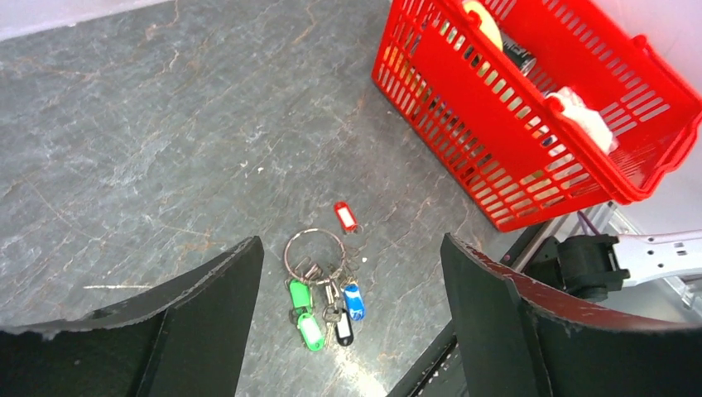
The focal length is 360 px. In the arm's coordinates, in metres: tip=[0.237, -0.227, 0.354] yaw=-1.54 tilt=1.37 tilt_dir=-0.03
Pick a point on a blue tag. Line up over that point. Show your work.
Blue tag: pixel (352, 293)
Going straight down, the gripper lands at: (273, 338)
Gap right in the picture ≈ 0.099 m
Gap up in the picture ≈ 0.060 m
Picture right, in the arm's axes = (cos(yaw), sin(yaw)) = (cos(-1.54), sin(-1.54)) = (0.031, -1.000)
Picture up, in the arm's axes = (-sin(yaw), cos(yaw)) = (1.000, 0.031)
Move = gap right × picture right + gap up × picture up = 0.099 × (0.031, -1.000) + 0.060 × (1.000, 0.031) = (0.063, -0.097) m
Target = tip + move = (0.237, -0.227) + (0.063, -0.097) = (0.300, -0.324) m
Distance to move = √(0.063² + (-0.097)²) = 0.116 m
Already lined up (within 0.02 m)? 0.116 ≥ 0.02, so no
